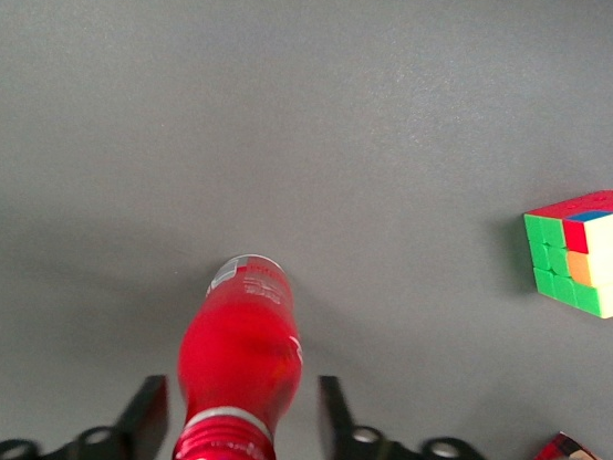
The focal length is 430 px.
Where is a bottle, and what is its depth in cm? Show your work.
Position in the image: (240, 359)
Endpoints: (180, 381), (294, 393)
Apparent span = √((294 - 180)² + (393 - 381)²) = 115 px
Physical span ≈ 4.5 cm
Distance = focal length × physical span / apparent span = 430 × 4.5 / 115 = 16.8 cm
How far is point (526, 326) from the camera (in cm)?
29.5
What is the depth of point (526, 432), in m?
0.309
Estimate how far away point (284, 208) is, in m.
0.279
